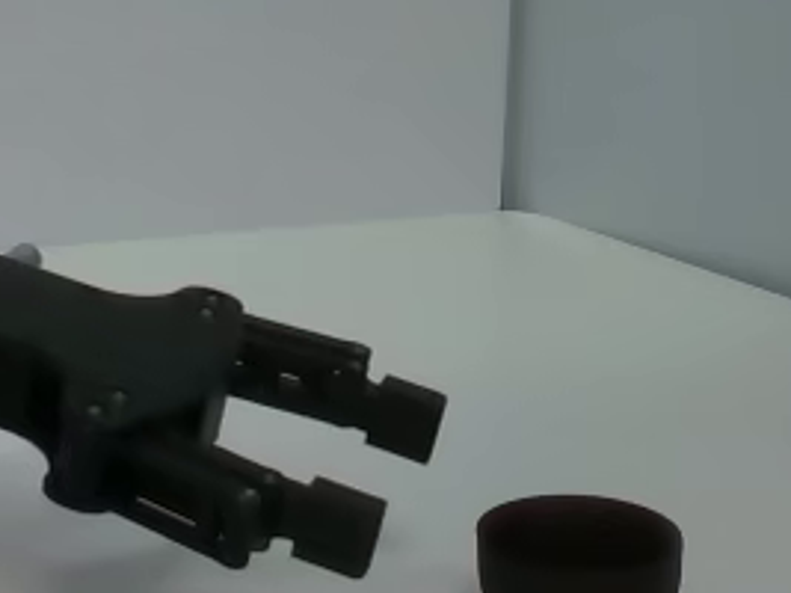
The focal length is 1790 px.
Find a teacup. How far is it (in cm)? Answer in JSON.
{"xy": [579, 573], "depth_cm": 41.6}
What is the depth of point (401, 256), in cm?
87.0
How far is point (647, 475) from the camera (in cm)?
57.1
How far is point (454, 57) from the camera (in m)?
0.963
